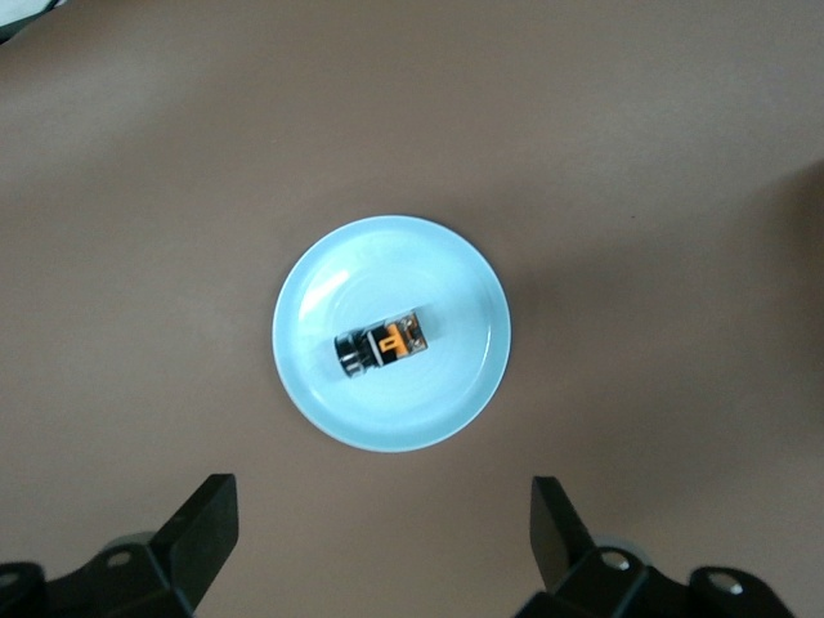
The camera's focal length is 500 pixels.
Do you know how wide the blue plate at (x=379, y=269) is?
18.7 centimeters
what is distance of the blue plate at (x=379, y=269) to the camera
39.6 centimeters
